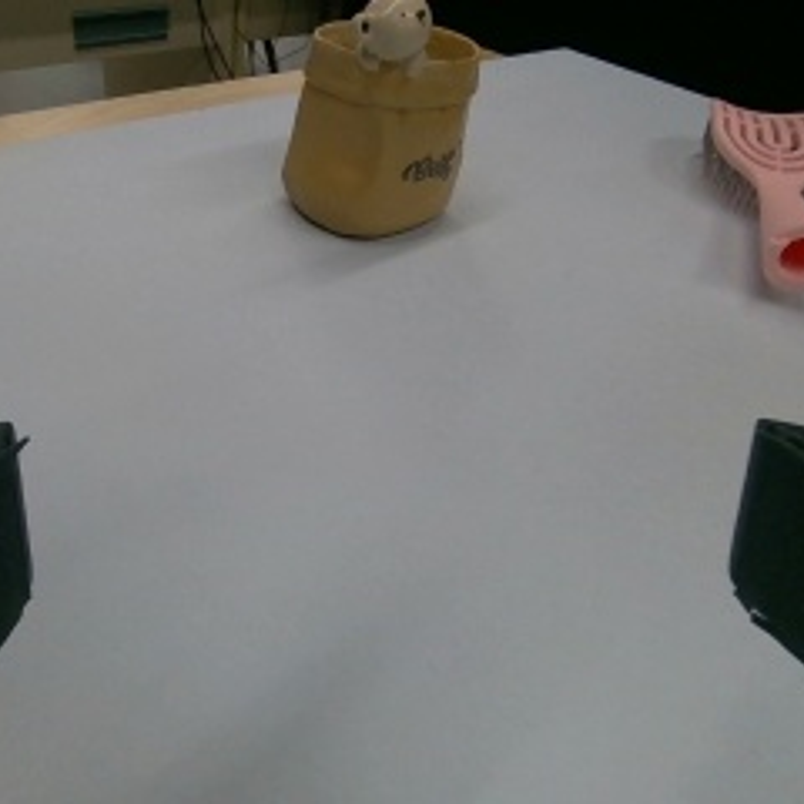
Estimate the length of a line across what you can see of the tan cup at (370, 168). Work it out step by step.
Physical size ≈ 7.4 cm
Edge pixels: (355, 237), (394, 64)
Apparent size = √((394 − 355)² + (237 − 64)²) = 177 px
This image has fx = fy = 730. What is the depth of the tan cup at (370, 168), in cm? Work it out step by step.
Distance = focal length × physical size / apparent size = 730 × 7.4 / 177 = 30.5 cm
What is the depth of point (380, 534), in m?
0.20
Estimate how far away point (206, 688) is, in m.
0.16
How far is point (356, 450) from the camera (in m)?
0.23
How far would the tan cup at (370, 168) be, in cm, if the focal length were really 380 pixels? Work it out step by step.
Distance = focal length × physical size / apparent size = 380 × 7.4 / 177 = 15.9 cm
